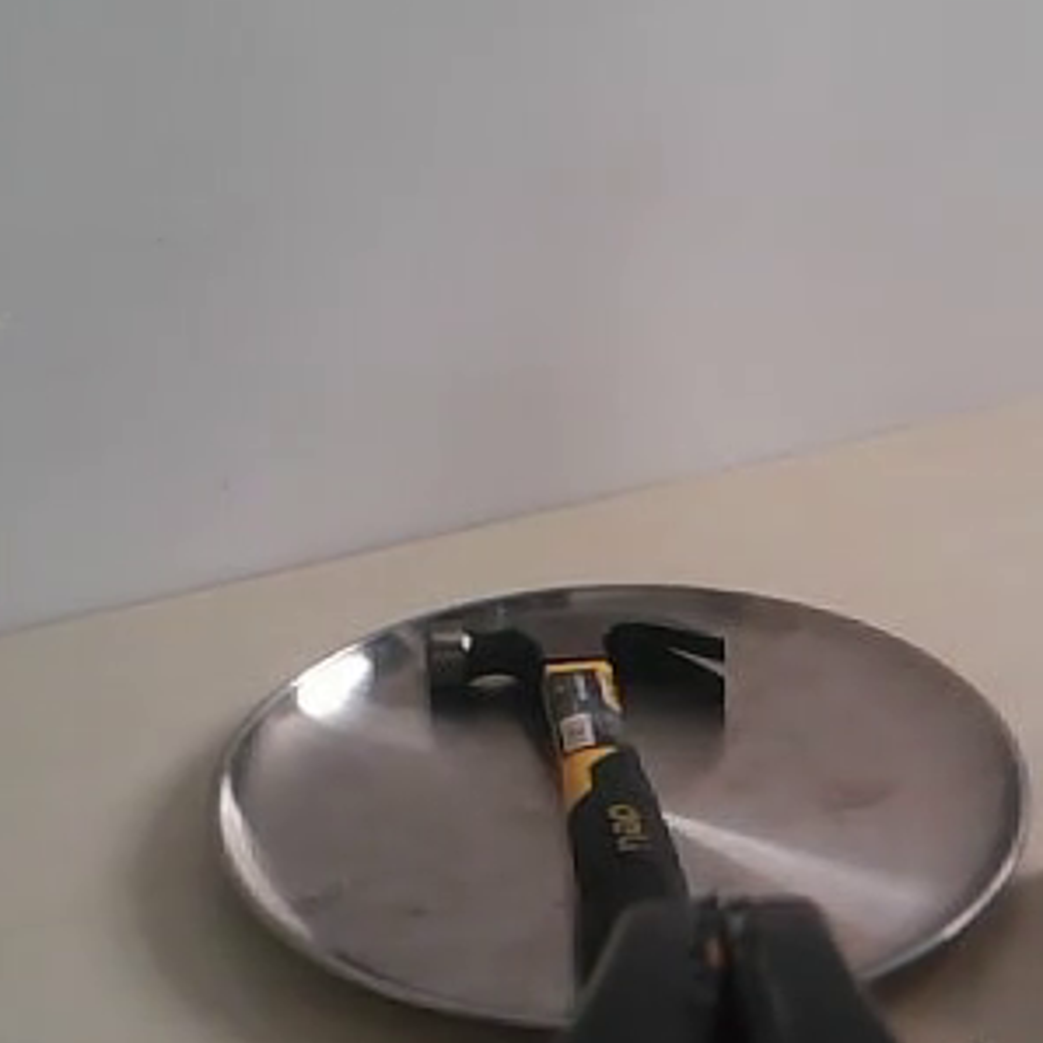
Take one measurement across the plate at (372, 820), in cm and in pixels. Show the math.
Actual size ≈ 25.8 cm
Edges: (226, 857), (1012, 738)
Apparent size = √((1012 - 226)² + (857 - 738)²) = 795 px
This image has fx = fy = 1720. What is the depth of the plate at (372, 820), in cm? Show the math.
Distance = focal length × actual size / apparent size = 1720 × 25.8 / 795 = 55.8 cm
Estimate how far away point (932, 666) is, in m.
0.625
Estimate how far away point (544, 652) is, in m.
0.635
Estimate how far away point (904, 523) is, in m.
0.788
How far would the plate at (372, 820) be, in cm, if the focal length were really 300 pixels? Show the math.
Distance = focal length × actual size / apparent size = 300 × 25.8 / 795 = 9.7 cm
